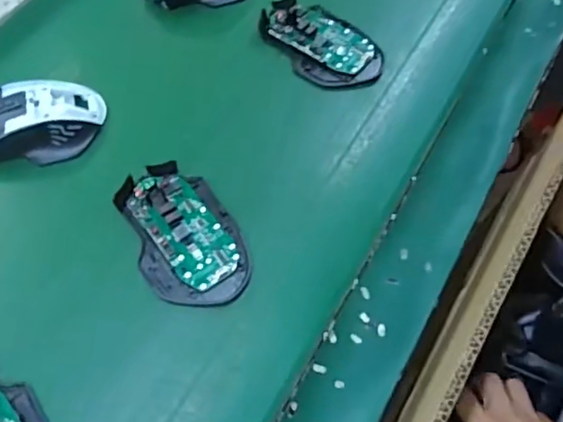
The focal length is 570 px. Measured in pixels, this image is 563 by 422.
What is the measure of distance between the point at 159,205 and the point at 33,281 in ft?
0.414

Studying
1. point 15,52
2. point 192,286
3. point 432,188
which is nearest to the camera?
point 192,286

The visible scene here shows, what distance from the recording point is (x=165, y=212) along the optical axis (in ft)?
1.331

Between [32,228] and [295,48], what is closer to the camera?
[32,228]

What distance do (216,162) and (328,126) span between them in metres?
0.097

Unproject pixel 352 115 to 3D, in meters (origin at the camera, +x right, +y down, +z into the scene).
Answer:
(0.057, -0.079, 0.476)

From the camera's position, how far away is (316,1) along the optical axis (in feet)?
1.806

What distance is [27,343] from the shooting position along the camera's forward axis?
425 mm

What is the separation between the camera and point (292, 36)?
1.630ft

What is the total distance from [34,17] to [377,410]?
445mm

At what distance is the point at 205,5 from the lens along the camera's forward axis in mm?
526

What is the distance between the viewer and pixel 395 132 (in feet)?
1.527

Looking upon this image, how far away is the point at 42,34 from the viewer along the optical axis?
0.494m

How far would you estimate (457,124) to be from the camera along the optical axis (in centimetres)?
46.1

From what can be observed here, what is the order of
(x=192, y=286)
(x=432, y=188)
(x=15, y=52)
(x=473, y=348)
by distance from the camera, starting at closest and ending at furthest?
(x=473, y=348) < (x=192, y=286) < (x=432, y=188) < (x=15, y=52)

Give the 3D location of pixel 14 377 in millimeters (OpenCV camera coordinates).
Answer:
(-204, 127, 417)

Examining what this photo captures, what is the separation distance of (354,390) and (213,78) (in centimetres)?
27.7

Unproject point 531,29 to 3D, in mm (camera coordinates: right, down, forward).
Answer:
(218, -161, 529)

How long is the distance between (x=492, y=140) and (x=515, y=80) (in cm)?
7.0

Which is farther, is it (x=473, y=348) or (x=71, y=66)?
(x=71, y=66)

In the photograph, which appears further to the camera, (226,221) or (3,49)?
(3,49)

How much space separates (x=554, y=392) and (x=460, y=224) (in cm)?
27.2

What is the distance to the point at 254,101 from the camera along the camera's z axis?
48.4cm
